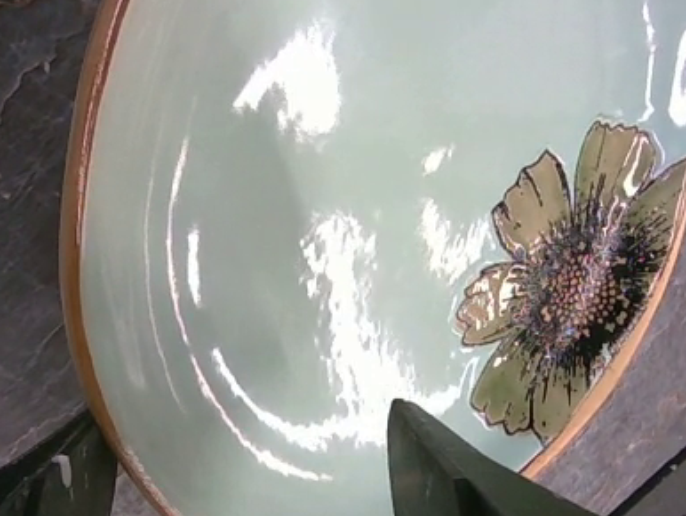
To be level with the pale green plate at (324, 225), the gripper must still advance 5.1 cm.
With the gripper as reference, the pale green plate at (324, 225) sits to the right.
